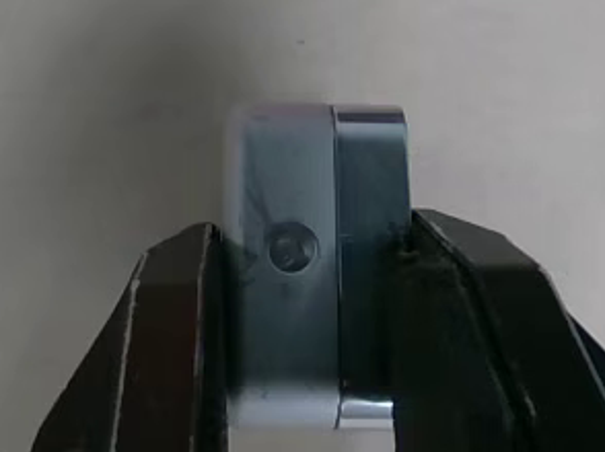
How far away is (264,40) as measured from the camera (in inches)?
6.02

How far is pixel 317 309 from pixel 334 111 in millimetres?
24

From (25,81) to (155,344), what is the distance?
84mm

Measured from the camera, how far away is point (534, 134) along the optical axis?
16.3cm

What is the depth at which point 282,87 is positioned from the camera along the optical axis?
0.151 meters

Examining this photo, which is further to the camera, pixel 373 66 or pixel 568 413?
pixel 373 66

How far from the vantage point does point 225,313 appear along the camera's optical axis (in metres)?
0.091

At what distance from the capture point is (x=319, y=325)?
9.2 cm

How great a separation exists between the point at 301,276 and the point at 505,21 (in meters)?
0.099

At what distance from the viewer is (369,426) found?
3.70 inches

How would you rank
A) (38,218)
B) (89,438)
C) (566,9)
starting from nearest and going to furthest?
(89,438), (38,218), (566,9)

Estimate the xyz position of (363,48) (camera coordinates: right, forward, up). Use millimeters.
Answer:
(12, 158, 34)

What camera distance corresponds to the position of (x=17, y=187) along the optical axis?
0.133m

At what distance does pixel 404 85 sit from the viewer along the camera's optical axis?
15.9cm

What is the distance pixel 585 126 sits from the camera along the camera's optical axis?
16.7 centimetres

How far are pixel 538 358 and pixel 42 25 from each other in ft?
0.355

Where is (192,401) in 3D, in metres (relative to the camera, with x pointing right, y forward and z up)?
(-0.009, 0.065, -0.014)

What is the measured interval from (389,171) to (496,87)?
0.250 ft

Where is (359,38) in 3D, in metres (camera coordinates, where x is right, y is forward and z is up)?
(0.011, 0.159, 0.037)

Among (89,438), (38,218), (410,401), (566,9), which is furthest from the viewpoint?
(566,9)

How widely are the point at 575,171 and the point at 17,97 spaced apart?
0.106 m

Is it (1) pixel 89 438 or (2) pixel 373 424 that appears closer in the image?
(1) pixel 89 438
